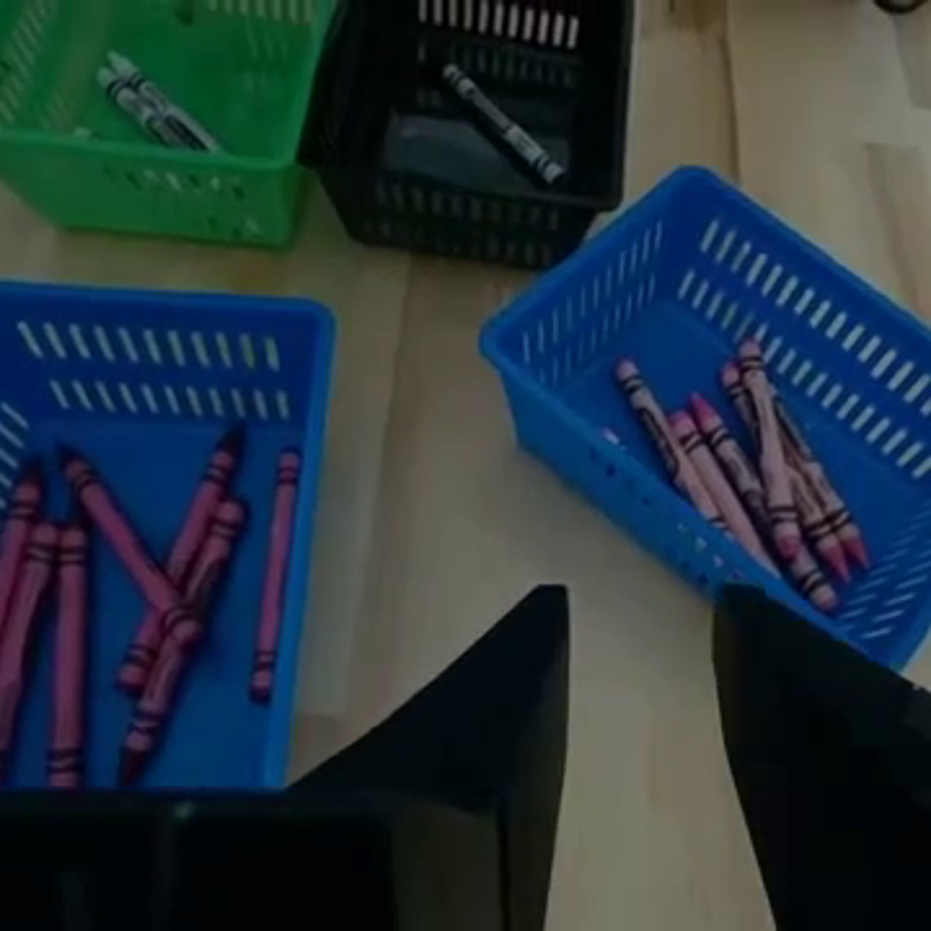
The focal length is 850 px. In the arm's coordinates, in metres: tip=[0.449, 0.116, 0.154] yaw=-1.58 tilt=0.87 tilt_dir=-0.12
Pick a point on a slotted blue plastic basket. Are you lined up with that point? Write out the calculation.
Slotted blue plastic basket: at (699, 275)
Spot straight below the gripper: (535, 792)
Error right in the picture ≈ 0.056 m
Error up in the picture ≈ 0.184 m
Picture right, in the arm's axes = (cos(yaw), sin(yaw)) = (cos(-1.58), sin(-1.58)) = (-0.009, -1.000)
Picture up, in the arm's axes = (-sin(yaw), cos(yaw)) = (1.000, -0.009)
Move = error right × picture right + error up × picture up = 0.056 × (-0.009, -1.000) + 0.184 × (1.000, -0.009) = (0.183, -0.058) m
Target = tip + move = (0.449, 0.116) + (0.183, -0.058) = (0.632, 0.058) m
Length of the move = √(0.183² + (-0.058)²) = 0.192 m
Lined up (within 0.02 m)? 0.192 ≥ 0.02, so no
